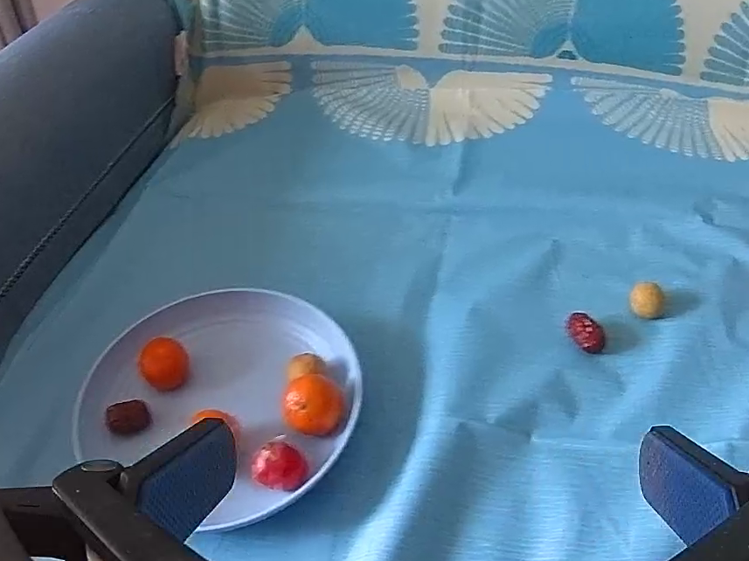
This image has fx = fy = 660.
I'd like the distance from the camera to the orange fruit seen at [315, 405]. [centimetres] Number only.
38.2
the orange fruit seen at [315, 405], width
[centimetres] Number only.
3.8
between the red fruit seen at [280, 468] and the small yellow fruit seen at [645, 299] which is further from camera
small yellow fruit
